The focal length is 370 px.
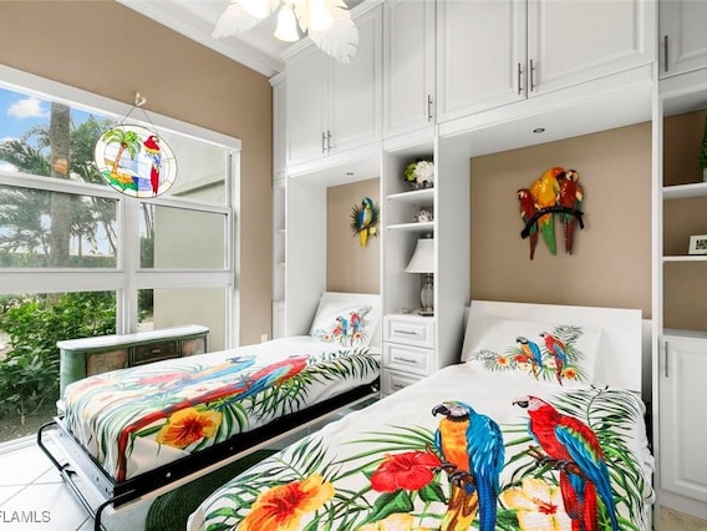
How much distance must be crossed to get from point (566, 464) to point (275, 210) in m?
3.41

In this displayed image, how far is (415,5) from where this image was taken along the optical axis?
238 centimetres

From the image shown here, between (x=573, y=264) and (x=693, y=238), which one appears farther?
(x=573, y=264)

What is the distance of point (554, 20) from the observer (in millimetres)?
1850

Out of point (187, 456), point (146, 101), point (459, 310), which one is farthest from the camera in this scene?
point (146, 101)

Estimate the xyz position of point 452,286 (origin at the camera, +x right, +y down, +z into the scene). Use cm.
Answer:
(67, 14, 243)

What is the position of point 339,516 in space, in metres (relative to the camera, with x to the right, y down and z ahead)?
(-0.04, 0.66, 0.96)

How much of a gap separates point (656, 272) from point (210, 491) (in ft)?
8.57

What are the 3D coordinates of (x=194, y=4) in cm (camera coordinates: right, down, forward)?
(-129, -212, 300)

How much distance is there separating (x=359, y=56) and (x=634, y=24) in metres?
1.69

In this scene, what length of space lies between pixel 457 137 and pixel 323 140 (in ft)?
3.76

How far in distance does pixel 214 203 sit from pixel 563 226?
2.99 metres

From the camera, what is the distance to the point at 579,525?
0.91 meters

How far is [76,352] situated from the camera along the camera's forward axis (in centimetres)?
249

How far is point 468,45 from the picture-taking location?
213 centimetres

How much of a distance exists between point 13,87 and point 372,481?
320 cm

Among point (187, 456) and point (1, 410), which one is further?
point (1, 410)

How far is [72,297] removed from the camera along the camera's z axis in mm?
2769

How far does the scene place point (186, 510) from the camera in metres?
1.94

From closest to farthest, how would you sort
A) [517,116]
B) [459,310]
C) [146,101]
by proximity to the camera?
1. [517,116]
2. [459,310]
3. [146,101]

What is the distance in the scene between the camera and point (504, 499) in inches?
39.1

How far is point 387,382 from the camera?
254 cm
